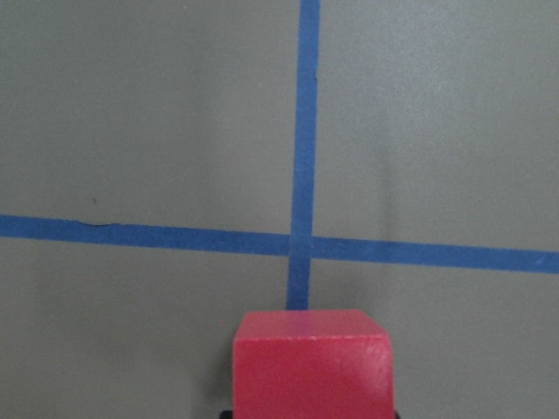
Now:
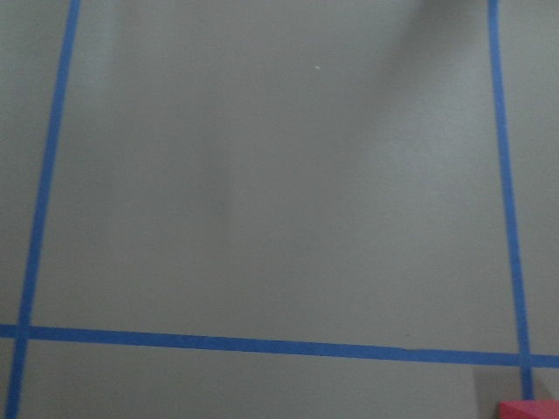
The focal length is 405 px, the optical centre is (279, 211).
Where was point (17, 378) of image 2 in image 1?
out of view
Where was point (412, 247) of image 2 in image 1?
[120, 55]
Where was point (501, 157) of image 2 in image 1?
out of view
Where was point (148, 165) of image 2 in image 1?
out of view
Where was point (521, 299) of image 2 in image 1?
[304, 143]
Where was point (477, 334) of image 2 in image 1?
[217, 200]
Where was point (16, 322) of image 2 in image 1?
out of view
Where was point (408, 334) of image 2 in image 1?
[94, 199]
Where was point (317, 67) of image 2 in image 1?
out of view
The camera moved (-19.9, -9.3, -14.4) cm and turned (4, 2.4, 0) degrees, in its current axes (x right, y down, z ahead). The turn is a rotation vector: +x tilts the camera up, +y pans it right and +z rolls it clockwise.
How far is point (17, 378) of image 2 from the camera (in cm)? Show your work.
In image 1: out of view, so can't triangulate
Depth by eye ≈ 31.0 cm
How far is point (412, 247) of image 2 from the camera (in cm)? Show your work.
In image 1: (120, 55)
Lens distortion: small
With the camera's turn undone = (120, 55) rotated by (-4, -2.4, 0) degrees = (104, 84)
Shift in x = 104 − 412 = -308 px
Pixels from centre = 104 − 279 = -175 px
Depth = (focal length × move right − pixels from centre × move ahead) / shift = (405 × (-19.9) − (-175) × (-14.4)) / (-308) = (-8059.5 − 2520) / (-308) = -10579.5 / (-308) = 34.3 cm
